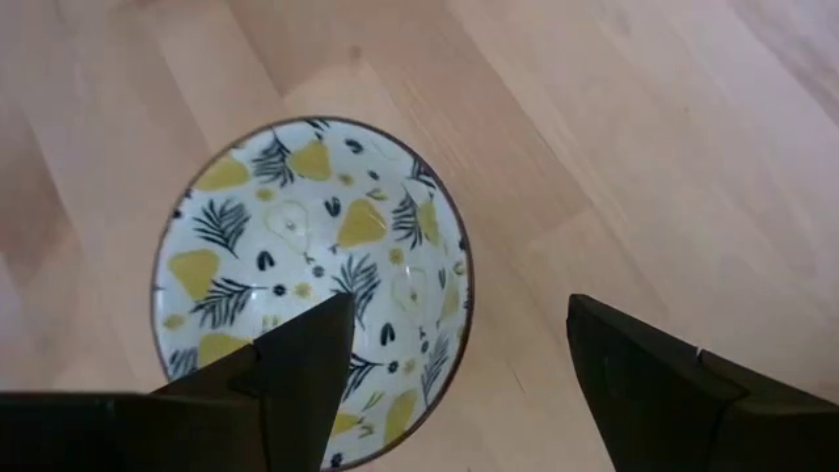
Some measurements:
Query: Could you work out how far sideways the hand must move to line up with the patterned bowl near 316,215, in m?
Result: 0.058 metres left
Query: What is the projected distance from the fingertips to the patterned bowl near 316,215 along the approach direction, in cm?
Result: about 8.5 centimetres
